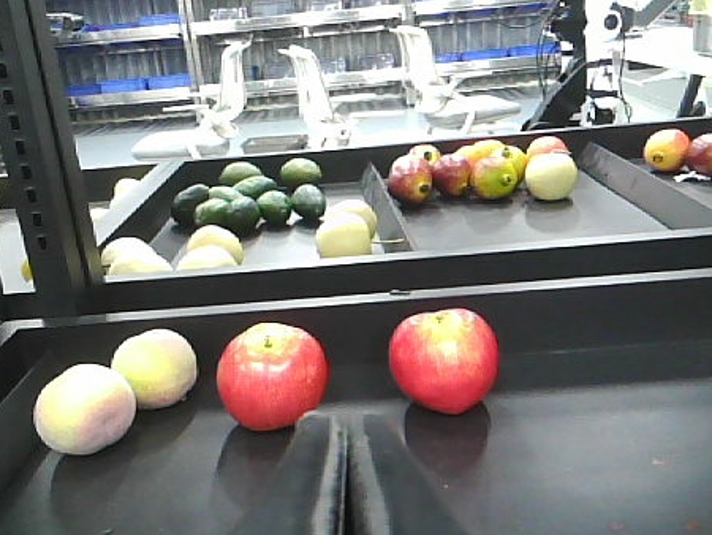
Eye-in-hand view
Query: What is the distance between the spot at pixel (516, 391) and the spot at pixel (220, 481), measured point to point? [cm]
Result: 28.6 cm
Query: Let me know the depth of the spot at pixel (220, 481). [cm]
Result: 63.6 cm
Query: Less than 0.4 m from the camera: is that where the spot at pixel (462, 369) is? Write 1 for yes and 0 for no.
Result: 0
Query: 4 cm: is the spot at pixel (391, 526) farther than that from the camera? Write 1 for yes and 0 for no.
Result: 1
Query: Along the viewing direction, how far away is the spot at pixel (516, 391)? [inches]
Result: 29.0 in
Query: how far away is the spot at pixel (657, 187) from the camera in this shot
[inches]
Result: 48.4 in
